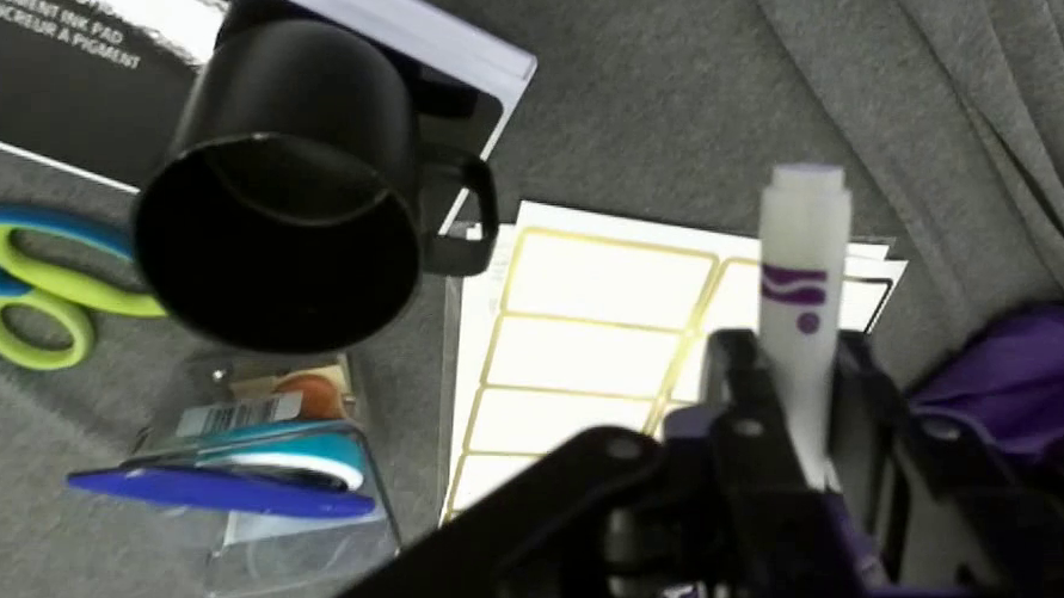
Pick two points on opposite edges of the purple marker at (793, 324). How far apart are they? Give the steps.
Real span ≈ 1.4 cm
Edges: (760, 322), (838, 327)
Span in the image = √((838 - 760)² + (327 - 322)²) = 78 px
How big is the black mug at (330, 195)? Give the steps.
Real span ≈ 10.7 cm
Edges: (254, 350), (393, 68)
Span in the image = √((393 - 254)² + (350 - 68)²) = 314 px
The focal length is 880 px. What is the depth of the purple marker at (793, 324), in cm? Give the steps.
Distance from the camera = focal length × real span / span in the image = 880 × 1.4 / 78 = 15.8 cm
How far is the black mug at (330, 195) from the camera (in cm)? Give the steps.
Distance from the camera = focal length × real span / span in the image = 880 × 10.7 / 314 = 30.0 cm
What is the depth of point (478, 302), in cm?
43.3
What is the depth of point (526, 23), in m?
0.356
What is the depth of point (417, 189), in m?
0.272
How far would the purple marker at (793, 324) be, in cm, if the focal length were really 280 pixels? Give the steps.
Distance from the camera = focal length × real span / span in the image = 280 × 1.4 / 78 = 5.0 cm
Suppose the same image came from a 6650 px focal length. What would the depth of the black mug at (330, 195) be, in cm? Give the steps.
Distance from the camera = focal length × real span / span in the image = 6650 × 10.7 / 314 = 226.6 cm
